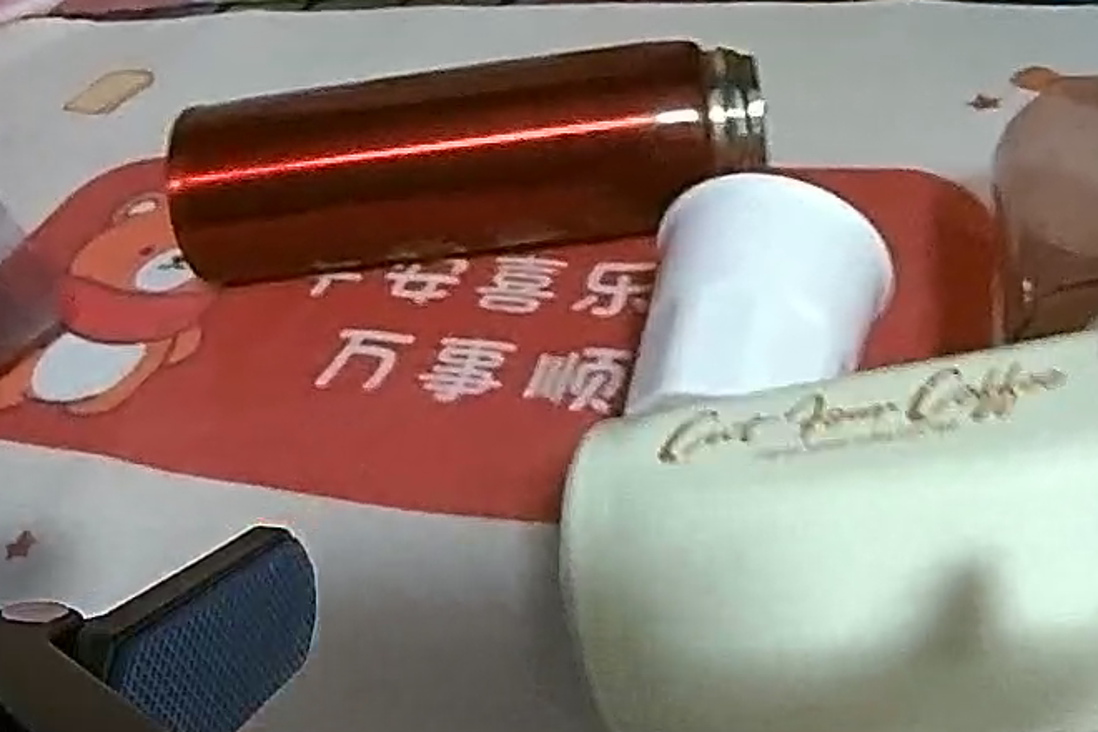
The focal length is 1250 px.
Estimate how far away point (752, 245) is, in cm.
31.3
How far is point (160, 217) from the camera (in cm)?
46.9
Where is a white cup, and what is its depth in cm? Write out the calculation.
Pixel: (769, 285)
Edges: (655, 285), (870, 327)
Size in pixels = sqrt((870 - 655)^2 + (327 - 285)^2) = 219 px
True size ≈ 5.6 cm
Depth = focal length * true size / size in pixels = 1250 * 5.6 / 219 = 32.0 cm
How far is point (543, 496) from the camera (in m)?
0.326
